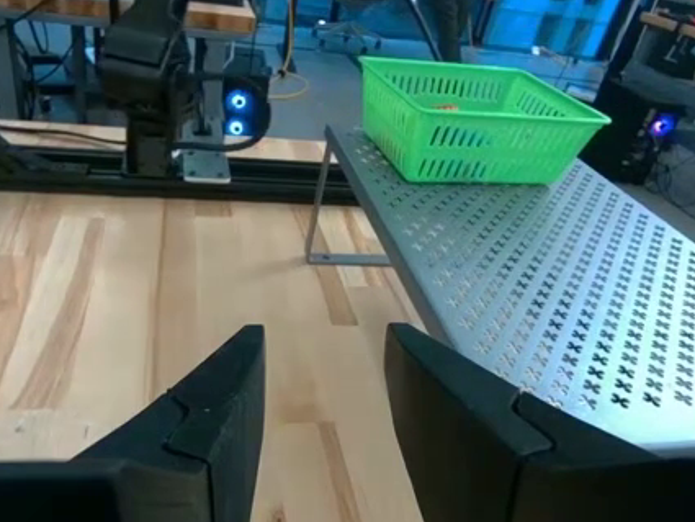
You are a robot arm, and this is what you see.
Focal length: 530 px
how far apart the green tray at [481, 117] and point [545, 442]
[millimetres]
320 millimetres

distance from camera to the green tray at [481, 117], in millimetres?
356 millimetres

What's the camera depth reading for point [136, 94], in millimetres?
479 millimetres

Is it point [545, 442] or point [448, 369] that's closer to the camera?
Point [545, 442]

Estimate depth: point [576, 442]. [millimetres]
64 millimetres

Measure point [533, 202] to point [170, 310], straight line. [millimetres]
283 millimetres

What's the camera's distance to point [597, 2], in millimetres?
4509 millimetres

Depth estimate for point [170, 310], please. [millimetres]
418 millimetres

